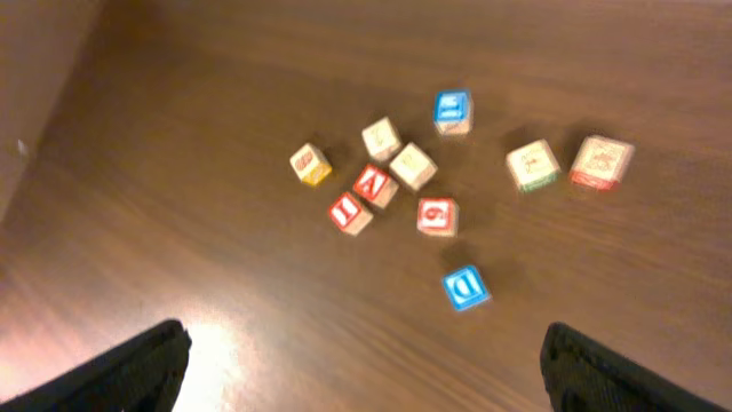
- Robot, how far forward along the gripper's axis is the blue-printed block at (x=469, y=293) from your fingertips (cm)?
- Still 18.3 centimeters.
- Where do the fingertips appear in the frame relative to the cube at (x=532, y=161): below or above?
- In the frame, the fingertips are below the cube at (x=532, y=161).
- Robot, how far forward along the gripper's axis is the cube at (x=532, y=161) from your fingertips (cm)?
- Still 23.4 centimeters.
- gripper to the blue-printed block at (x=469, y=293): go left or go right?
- Right.
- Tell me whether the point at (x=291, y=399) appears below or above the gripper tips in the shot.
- In the shot, the point at (x=291, y=399) is below the gripper tips.
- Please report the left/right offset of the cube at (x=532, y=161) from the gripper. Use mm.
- Looks like 144 millimeters to the right.
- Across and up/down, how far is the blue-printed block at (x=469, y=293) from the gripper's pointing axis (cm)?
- It's 8.9 centimeters to the right and 12.7 centimeters down in the gripper's frame.
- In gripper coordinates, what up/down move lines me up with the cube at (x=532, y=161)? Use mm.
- In the gripper's own frame, the vertical correction needed to align with the cube at (x=532, y=161) is 28 millimeters down.
